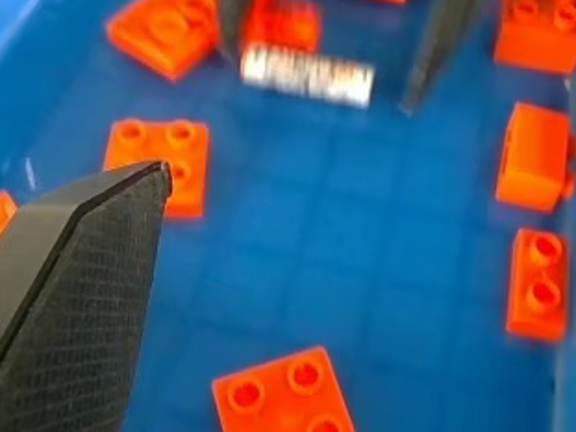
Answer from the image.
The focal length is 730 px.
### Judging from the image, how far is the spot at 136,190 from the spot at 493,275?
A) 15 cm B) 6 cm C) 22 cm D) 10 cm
A

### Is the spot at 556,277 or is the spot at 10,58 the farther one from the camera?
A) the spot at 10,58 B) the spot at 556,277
A

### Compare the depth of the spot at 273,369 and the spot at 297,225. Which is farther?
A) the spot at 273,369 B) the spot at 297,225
B

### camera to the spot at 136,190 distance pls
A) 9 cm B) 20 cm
A

